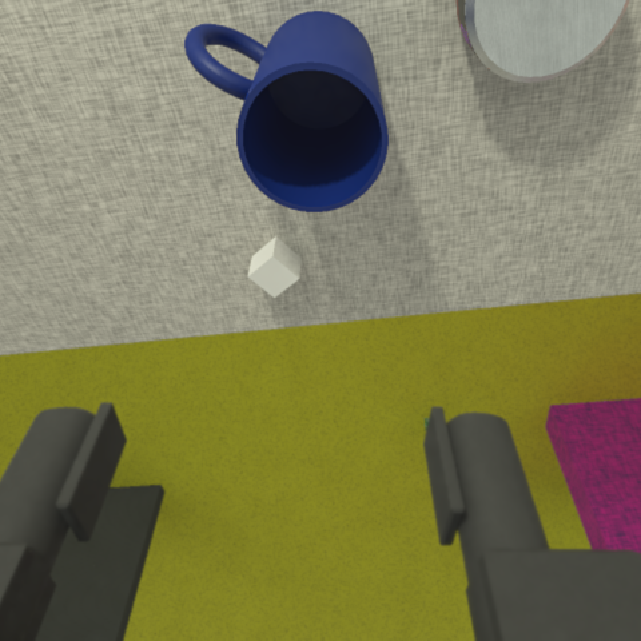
(1) fingertips—the mug @ column 302, row 114 distance? Reply in plain English.
Solution: Around 27.5 cm, I'd say.
(2) fingertips—the cube @ column 275, row 267 distance? Reply in plain English.
Solution: Around 28.6 cm, I'd say.
(3) fingertips—the spot at column 238, row 180 distance? Reply in plain English.
Solution: Around 29.5 cm, I'd say.
(4) fingertips—the spot at column 126, row 339 distance? Reply in plain English.
Solution: Around 40.7 cm, I'd say.
